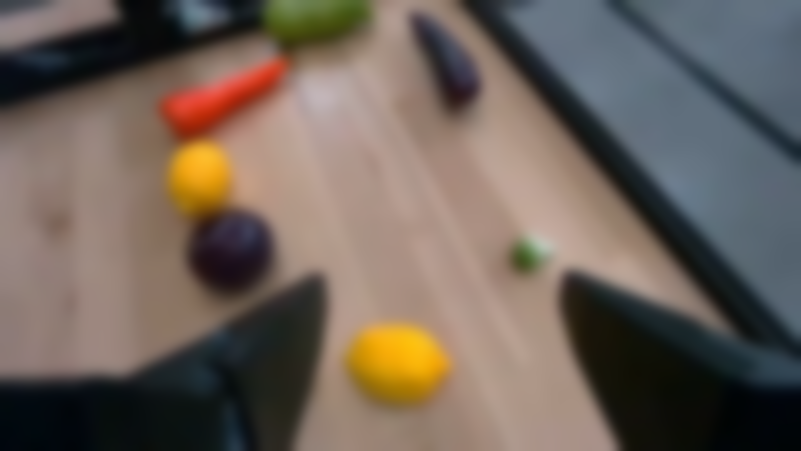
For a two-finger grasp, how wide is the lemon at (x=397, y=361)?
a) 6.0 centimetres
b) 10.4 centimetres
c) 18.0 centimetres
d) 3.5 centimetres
a
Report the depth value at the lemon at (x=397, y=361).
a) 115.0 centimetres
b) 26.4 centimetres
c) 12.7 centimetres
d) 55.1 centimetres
b
